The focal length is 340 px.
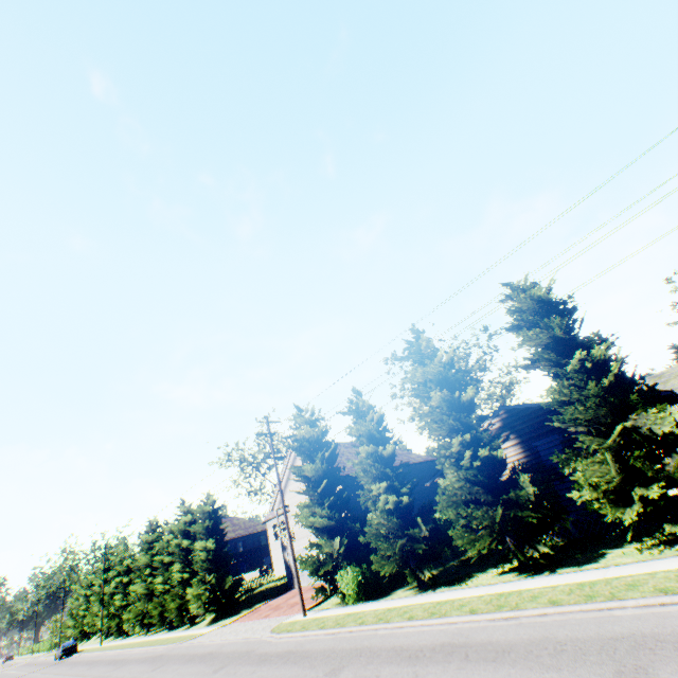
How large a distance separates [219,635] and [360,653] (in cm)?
1727

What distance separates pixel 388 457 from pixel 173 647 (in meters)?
21.5

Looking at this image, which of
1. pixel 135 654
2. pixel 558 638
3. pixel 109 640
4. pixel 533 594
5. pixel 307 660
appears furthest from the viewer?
pixel 109 640

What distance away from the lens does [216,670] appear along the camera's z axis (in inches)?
577

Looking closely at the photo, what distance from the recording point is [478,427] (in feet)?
50.5

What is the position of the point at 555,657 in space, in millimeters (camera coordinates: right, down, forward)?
(4486, 6592, 7020)

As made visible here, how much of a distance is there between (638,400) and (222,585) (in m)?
33.9

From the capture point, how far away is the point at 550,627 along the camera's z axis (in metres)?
8.38

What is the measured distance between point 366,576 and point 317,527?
13.5 feet

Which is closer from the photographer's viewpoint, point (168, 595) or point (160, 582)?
point (168, 595)

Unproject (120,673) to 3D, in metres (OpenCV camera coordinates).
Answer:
(-13.70, 20.94, 21.23)

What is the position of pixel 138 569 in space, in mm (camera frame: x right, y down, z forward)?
(-26796, 30756, 45250)

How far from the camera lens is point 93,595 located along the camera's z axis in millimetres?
57406

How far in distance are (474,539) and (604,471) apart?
5765mm

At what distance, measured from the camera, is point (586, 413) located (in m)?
12.1

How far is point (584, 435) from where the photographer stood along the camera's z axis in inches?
534

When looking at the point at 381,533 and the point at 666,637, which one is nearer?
the point at 666,637

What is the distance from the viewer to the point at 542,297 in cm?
1406

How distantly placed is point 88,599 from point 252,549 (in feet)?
96.1

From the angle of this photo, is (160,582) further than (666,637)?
Yes

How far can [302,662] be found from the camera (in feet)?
39.0

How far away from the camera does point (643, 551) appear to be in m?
11.5

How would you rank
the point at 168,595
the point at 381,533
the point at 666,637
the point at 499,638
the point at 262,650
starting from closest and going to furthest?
the point at 666,637 < the point at 499,638 < the point at 262,650 < the point at 381,533 < the point at 168,595
